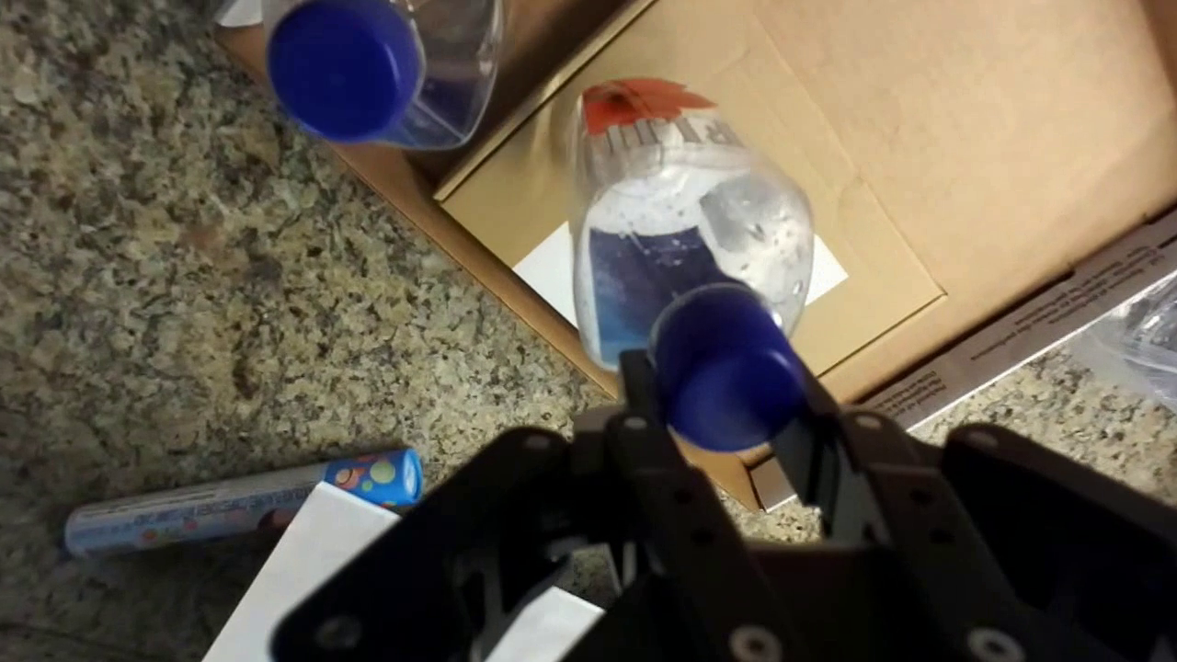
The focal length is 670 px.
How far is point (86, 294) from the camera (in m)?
0.37
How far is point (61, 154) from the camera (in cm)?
32.9
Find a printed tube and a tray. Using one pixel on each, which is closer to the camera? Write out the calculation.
Printed tube: at (243, 501), depth ≈ 42.1 cm
Tray: at (957, 165), depth ≈ 35.5 cm
Depths: 35.5 < 42.1
Answer: tray
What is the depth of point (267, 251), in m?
0.36
